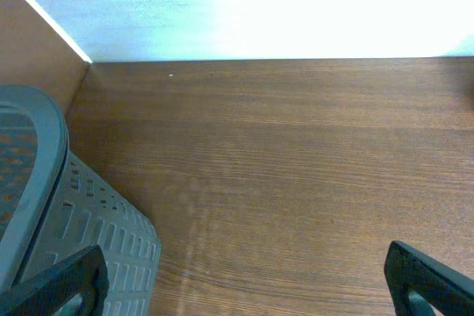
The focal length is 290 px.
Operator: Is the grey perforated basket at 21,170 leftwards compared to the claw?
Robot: yes
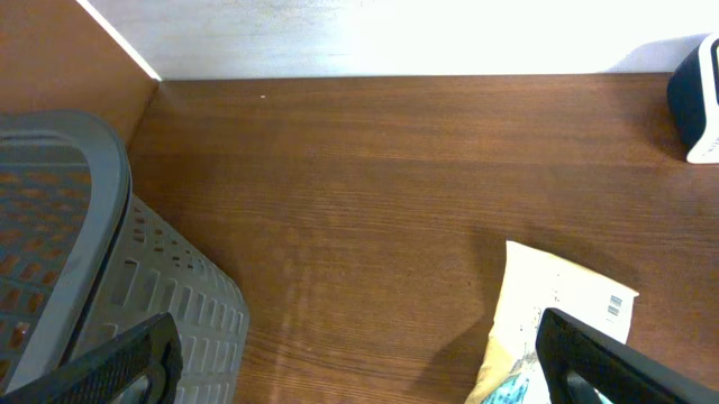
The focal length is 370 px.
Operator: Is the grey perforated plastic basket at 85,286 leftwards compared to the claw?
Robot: yes
